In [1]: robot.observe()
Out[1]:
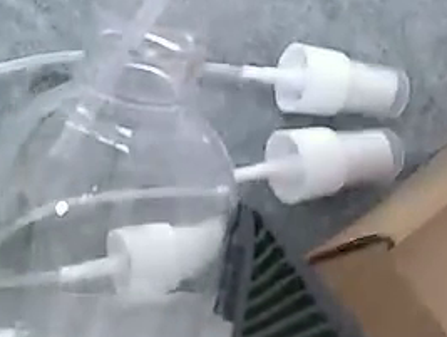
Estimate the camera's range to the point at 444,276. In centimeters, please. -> 27.7 cm.
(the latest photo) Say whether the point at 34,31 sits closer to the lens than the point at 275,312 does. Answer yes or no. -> No.
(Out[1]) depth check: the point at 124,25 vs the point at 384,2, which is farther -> The point at 384,2.
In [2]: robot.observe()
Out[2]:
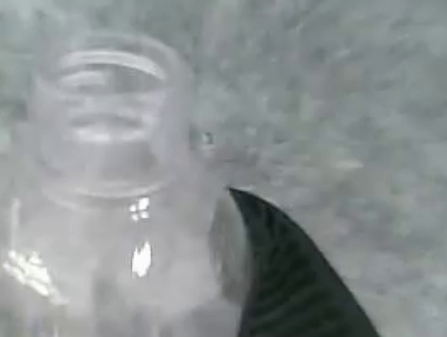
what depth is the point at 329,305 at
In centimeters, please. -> 10.8 cm.
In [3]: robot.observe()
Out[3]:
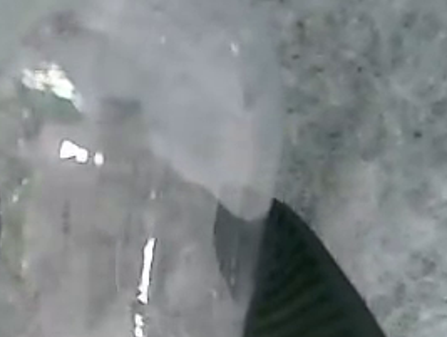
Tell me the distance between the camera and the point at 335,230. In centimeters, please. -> 14.2 cm.
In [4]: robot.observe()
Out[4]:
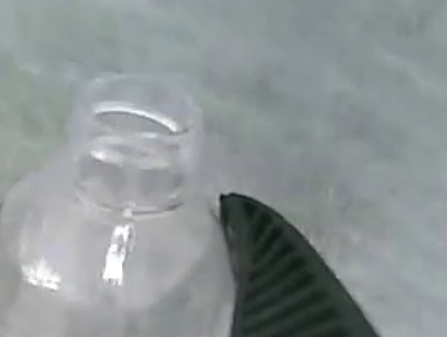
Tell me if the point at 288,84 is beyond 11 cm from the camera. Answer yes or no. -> Yes.
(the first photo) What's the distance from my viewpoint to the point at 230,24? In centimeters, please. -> 26.3 cm.
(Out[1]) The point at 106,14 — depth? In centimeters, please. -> 24.7 cm.
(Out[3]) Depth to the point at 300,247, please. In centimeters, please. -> 11.8 cm.
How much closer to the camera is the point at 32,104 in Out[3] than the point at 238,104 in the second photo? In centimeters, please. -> 3.8 cm.
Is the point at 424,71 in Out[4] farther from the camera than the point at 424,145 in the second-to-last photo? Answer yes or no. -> Yes.
